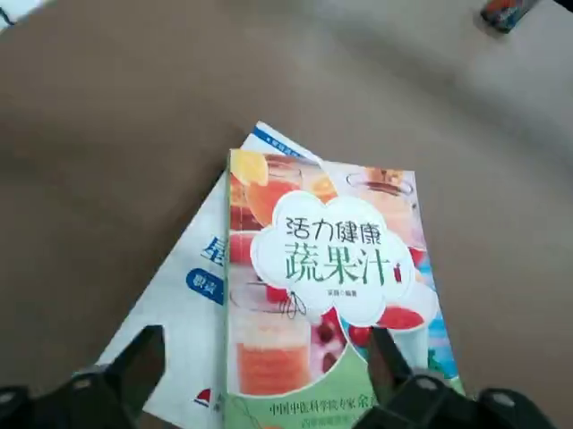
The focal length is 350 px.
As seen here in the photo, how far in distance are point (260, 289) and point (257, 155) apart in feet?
0.393

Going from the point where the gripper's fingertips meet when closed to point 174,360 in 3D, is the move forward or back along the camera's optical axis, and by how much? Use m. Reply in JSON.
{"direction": "forward", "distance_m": 0.058}

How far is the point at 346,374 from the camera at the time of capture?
0.239 m

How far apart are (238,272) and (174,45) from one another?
295mm

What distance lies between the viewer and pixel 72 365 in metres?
0.228

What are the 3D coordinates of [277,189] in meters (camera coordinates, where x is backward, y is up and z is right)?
(-0.296, 0.026, -0.009)

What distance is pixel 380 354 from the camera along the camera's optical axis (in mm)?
117

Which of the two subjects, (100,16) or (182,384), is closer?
(182,384)

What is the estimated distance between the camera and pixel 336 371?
0.780ft

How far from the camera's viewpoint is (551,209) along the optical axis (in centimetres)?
51.3

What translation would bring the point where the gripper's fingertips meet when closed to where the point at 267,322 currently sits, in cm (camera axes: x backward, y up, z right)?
(-8.2, -2.0, -0.6)

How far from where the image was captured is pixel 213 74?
39.5cm

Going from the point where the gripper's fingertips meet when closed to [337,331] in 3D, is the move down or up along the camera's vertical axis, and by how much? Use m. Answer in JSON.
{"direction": "down", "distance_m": 0.030}

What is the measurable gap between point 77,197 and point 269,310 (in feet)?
0.594

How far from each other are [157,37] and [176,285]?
1.004 feet

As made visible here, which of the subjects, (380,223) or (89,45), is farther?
(89,45)

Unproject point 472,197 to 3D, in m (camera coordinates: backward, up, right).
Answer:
(-0.458, 0.029, 0.244)

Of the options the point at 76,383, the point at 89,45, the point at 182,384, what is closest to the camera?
the point at 76,383

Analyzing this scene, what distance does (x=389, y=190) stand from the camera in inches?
13.21

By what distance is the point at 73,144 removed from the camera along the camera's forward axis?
29.9cm

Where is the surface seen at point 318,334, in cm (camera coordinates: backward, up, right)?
(-24.5, -8.2, 2.1)

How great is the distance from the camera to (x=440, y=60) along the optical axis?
1.986 feet

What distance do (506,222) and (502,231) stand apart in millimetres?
19

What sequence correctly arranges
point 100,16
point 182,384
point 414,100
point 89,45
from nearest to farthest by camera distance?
point 182,384 < point 89,45 < point 100,16 < point 414,100

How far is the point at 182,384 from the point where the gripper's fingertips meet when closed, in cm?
9.2

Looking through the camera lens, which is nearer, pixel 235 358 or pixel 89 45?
pixel 235 358

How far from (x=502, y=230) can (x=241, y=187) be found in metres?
0.361
